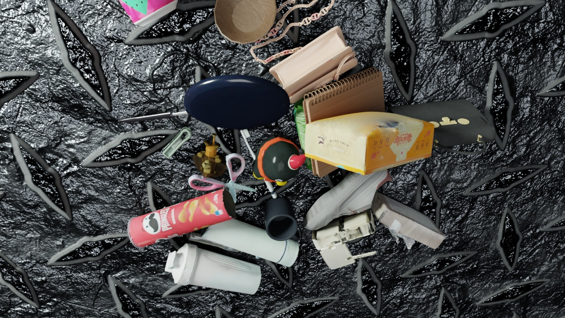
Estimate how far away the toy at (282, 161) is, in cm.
84.7
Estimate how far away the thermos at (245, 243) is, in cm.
95.5
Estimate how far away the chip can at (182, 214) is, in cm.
88.1
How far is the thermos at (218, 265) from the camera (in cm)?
96.9
